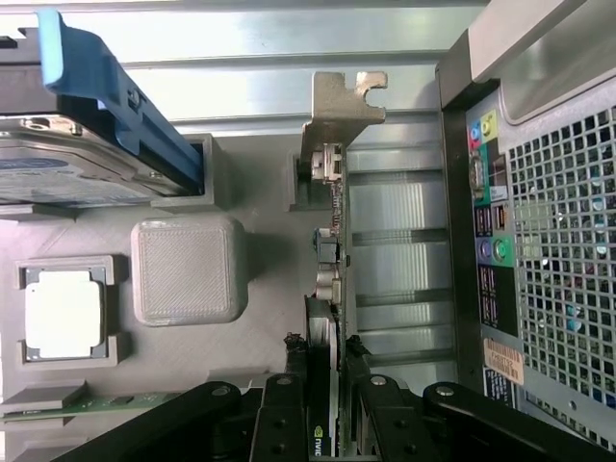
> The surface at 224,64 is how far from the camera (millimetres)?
approx. 247 mm
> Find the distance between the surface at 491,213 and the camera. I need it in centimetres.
approx. 21.4 cm
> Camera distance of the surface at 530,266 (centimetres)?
approx. 18.6 cm
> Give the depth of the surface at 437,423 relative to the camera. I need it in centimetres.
approx. 9.4 cm
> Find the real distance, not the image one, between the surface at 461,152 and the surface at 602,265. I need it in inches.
approx. 4.4 in
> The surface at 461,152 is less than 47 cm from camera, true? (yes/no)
yes
